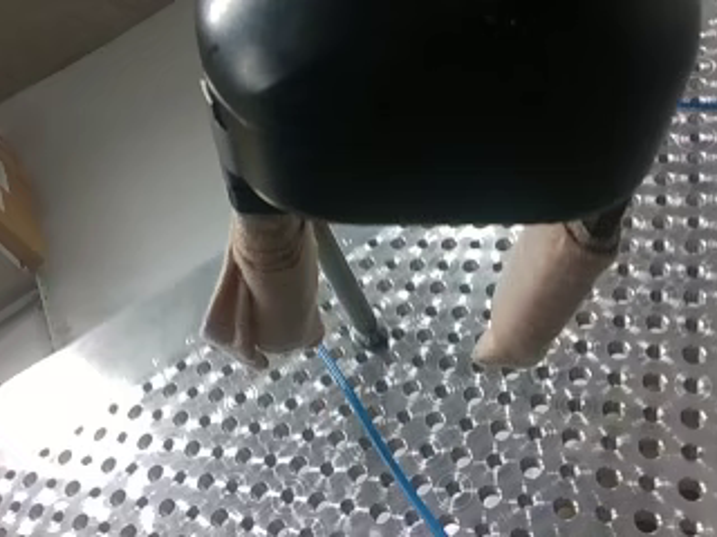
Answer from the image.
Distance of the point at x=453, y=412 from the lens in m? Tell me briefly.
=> 0.29 metres or so.
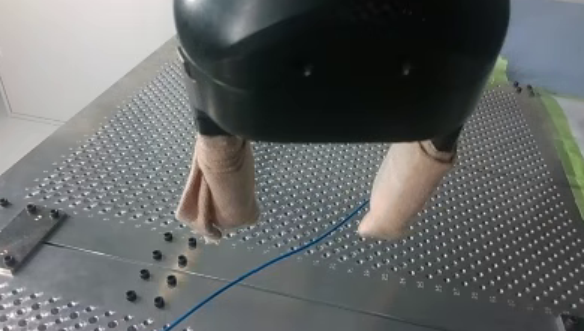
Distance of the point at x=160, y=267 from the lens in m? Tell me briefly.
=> 0.49 metres or so.
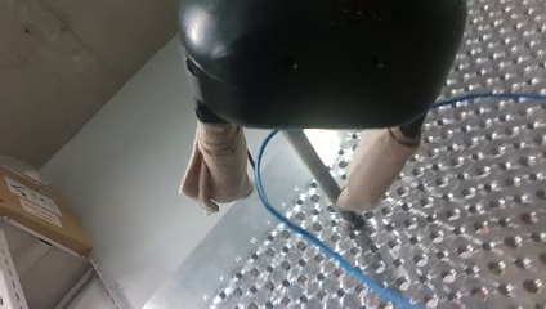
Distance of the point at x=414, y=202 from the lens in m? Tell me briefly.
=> 0.29 metres or so.
